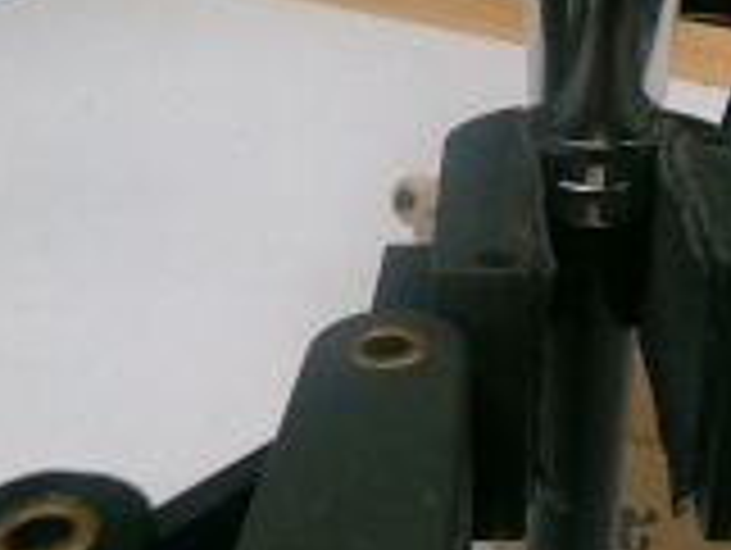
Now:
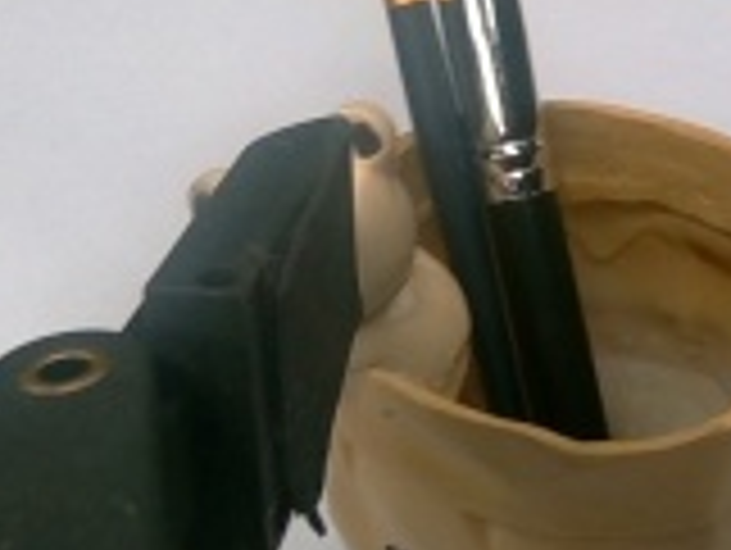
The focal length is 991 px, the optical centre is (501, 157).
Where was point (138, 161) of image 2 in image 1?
[243, 214]
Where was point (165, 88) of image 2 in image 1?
[261, 157]
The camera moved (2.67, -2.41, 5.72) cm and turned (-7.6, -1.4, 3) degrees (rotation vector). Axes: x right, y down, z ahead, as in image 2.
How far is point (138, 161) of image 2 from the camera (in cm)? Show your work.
In image 1: (243, 214)
Lens distortion: small
With the camera's turn undone = (243, 214) rotated by (7.6, 1.4, -3) degrees = (269, 95)
Parallax in x = 269 − 138 = 131 px
Pixels from centre = 269 − 501 = -232 px
Depth = (focal length × move right − pixels from centre × move ahead) ÷ parallax = (991 × 2.67 − (-232) × 5.72) ÷ 131 = (2645.97 − (-1327.04)) ÷ 131 = 3973.01 ÷ 131 = 30.3 cm
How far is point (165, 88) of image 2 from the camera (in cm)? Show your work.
In image 1: (261, 157)
Lens distortion: small
With the camera's turn undone = (261, 157) rotated by (7.6, 1.4, -3) degrees = (282, 37)
Parallax in x = 282 − 165 = 117 px
Pixels from centre = 282 − 501 = -219 px
Depth = (focal length × move right − pixels from centre × move ahead) ÷ parallax = (991 × 2.67 − (-219) × 5.72) ÷ 117 = (2645.97 − (-1252.68)) ÷ 117 = 3898.65 ÷ 117 = 33.3 cm
